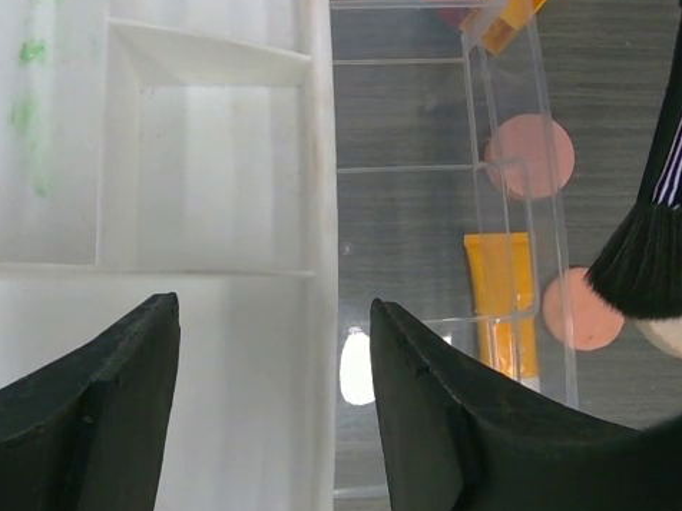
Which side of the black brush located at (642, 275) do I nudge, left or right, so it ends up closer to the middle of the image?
Right.
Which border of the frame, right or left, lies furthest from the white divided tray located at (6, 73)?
Right.
